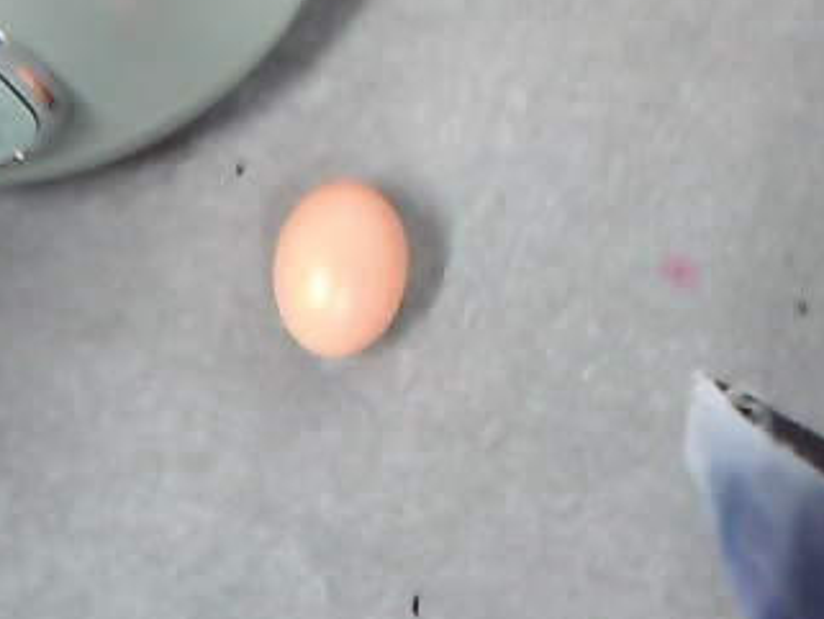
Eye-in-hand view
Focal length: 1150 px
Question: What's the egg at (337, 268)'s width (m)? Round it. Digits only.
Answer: 0.04

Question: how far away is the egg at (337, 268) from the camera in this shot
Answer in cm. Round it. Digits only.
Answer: 36

